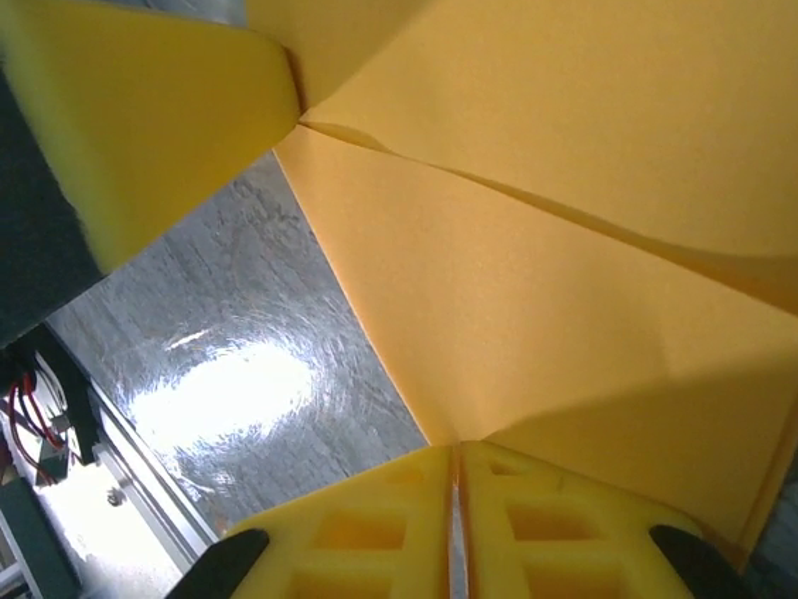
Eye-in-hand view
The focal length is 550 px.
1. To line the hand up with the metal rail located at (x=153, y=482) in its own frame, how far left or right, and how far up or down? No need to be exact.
left 14 centimeters, then down 13 centimeters
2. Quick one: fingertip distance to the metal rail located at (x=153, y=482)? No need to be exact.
22 centimeters
